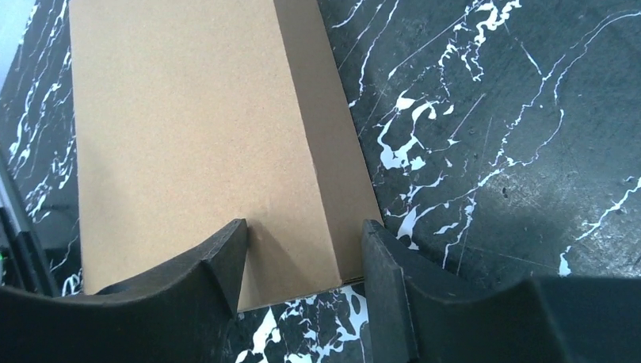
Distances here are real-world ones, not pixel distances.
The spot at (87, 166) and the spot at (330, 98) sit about 17.3 cm from each other.
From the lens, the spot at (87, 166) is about 23.1 cm away.
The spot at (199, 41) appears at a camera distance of 18.9 cm.
